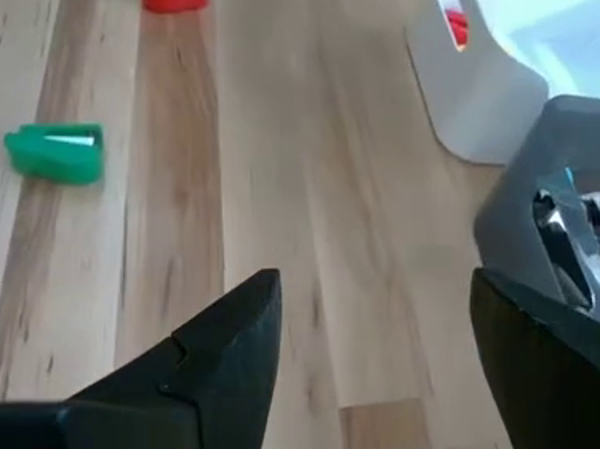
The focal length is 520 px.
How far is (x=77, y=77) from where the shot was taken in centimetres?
27.4

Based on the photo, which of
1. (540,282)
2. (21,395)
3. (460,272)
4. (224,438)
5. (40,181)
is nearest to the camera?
(224,438)

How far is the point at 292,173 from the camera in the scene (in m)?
0.27

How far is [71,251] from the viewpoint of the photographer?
0.23 metres

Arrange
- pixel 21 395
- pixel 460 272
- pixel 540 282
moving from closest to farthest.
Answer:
pixel 21 395 < pixel 540 282 < pixel 460 272

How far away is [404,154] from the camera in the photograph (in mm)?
295

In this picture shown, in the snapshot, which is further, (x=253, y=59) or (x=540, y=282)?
(x=253, y=59)

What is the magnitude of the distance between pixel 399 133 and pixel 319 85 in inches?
2.22

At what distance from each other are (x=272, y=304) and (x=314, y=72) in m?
0.24

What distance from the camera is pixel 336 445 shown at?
0.21 metres

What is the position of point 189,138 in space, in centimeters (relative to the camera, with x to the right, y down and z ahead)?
(-5.6, -4.5, 26.9)

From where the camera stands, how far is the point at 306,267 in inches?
9.65

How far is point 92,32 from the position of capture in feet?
0.96

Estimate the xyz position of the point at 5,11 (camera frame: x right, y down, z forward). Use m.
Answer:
(-0.160, -0.116, 0.286)

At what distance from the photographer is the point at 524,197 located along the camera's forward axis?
0.23 metres

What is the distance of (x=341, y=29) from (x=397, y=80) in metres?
0.05

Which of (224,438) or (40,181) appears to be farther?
(40,181)

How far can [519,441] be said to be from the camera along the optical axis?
8.5 centimetres

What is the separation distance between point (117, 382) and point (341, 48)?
302 mm

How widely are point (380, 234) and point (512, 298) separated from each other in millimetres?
177

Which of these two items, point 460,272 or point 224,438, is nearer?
point 224,438

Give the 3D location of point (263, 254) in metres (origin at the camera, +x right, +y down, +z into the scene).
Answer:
(-0.016, 0.014, 0.244)

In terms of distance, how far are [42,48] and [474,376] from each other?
27.5cm
